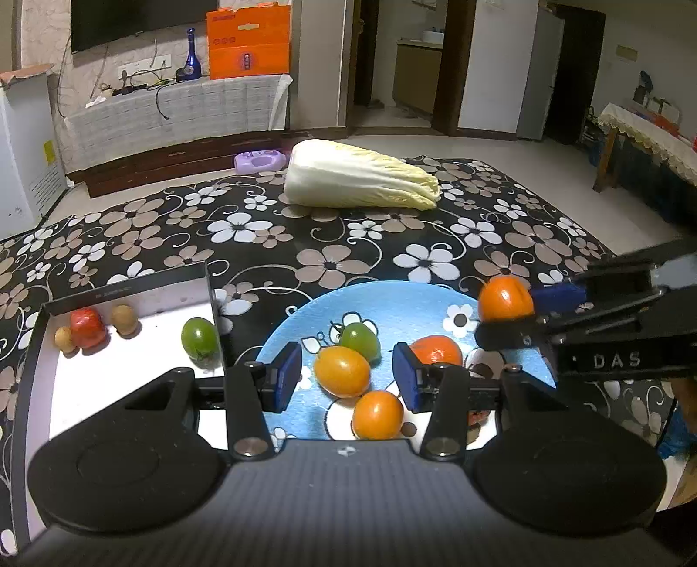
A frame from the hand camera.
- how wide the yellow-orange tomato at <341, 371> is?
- Around 1.4 inches
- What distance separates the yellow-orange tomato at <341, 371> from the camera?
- Around 7.7 inches
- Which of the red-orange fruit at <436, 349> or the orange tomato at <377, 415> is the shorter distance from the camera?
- The orange tomato
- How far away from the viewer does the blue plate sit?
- Around 8.9 inches
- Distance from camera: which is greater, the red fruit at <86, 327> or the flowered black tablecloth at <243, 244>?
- The flowered black tablecloth
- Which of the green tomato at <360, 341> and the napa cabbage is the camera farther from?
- The napa cabbage
